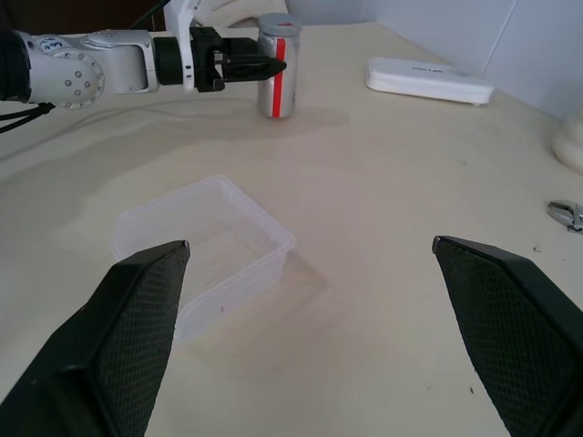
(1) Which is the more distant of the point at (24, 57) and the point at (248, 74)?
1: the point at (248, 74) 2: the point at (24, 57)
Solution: 1
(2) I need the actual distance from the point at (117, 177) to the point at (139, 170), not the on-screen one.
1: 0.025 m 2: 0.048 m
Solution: 1
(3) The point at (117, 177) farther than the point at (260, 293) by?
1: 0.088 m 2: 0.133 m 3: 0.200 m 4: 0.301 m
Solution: 1
